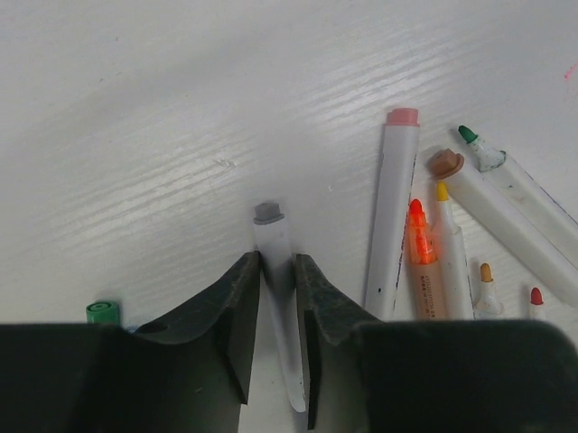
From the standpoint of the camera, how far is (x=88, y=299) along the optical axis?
0.501 feet

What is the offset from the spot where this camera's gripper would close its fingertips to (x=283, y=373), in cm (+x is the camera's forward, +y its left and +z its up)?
(1.2, -0.2, -5.3)

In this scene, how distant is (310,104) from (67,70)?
94 mm

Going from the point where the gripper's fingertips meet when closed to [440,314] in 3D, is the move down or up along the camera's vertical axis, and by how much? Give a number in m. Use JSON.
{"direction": "down", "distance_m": 0.023}

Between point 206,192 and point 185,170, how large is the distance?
0.48 inches

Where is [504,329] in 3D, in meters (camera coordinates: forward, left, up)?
(0.034, -0.020, -0.010)

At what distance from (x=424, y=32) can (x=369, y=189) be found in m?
0.063

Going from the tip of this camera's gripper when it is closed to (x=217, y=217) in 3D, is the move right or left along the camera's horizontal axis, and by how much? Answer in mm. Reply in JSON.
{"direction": "left", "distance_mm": 25}

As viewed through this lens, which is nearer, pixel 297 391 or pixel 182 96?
pixel 182 96

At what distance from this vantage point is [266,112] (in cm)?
13.8

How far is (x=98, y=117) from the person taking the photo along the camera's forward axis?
0.451ft

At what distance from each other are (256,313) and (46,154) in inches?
4.13

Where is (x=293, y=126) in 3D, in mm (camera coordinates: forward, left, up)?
(139, -1, 37)

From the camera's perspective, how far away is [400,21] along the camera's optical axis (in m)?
0.131

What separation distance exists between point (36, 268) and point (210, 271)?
7.5 centimetres

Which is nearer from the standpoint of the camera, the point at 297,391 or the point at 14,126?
the point at 14,126

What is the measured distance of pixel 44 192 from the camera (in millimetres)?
143

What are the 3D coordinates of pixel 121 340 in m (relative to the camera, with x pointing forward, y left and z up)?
(0.037, 0.018, -0.012)

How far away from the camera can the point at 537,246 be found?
0.458 ft

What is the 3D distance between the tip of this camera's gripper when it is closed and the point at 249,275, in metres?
0.034

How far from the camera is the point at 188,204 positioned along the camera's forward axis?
0.145 metres

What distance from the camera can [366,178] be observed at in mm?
143

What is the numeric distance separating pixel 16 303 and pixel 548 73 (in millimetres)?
240

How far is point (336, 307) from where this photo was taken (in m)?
0.087
